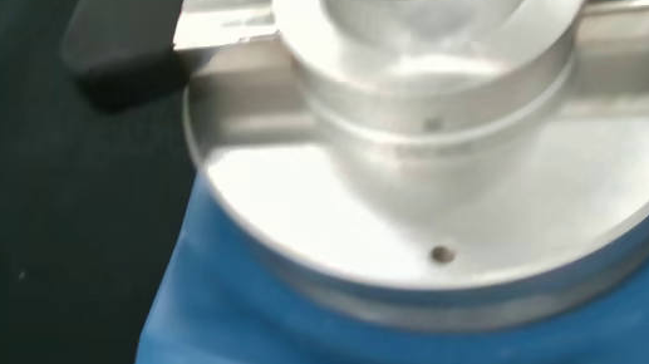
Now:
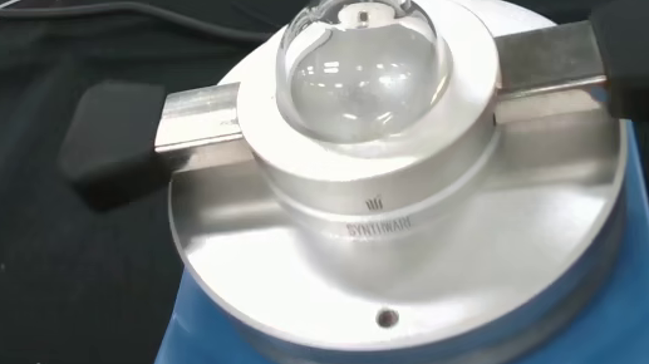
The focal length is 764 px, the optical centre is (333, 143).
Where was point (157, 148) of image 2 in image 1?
[176, 45]
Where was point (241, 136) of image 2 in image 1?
[276, 37]
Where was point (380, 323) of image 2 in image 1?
[433, 259]
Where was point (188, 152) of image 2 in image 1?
[212, 52]
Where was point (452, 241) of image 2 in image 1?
[516, 173]
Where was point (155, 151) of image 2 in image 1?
[173, 48]
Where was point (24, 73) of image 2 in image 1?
out of view
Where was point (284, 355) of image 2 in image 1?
[312, 287]
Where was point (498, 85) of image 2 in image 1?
out of view
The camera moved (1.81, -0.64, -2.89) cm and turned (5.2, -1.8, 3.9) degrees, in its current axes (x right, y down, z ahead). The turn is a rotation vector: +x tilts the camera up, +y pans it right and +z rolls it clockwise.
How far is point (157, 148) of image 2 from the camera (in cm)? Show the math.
Match in image 1: (176, 45)
Lens distortion: small
With the camera's turn undone = (176, 45) rotated by (-5.2, 1.8, -3.9) degrees = (198, 125)
Parallax in x = 198 - 157 = 41 px
Pixels from centre = 198 - 333 = -135 px
Depth = (focal length * move right - pixels from centre * move ahead) / parallax = (764 * 1.81 - (-135) * (-2.89)) / 41 = (1382.84 - 390.15) / 41 = 992.69 / 41 = 24.2 cm
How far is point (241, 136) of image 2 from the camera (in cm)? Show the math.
Match in image 1: (276, 37)
Lens distortion: small
With the camera's turn undone = (276, 37) rotated by (-5.2, 1.8, -3.9) degrees = (296, 110)
Parallax in x = 296 - 241 = 55 px
Pixels from centre = 296 - 333 = -37 px
Depth = (focal length * move right - pixels from centre * move ahead) / parallax = (764 * 1.81 - (-37) * (-2.89)) / 55 = (1382.84 - 106.93) / 55 = 1275.91 / 55 = 23.2 cm
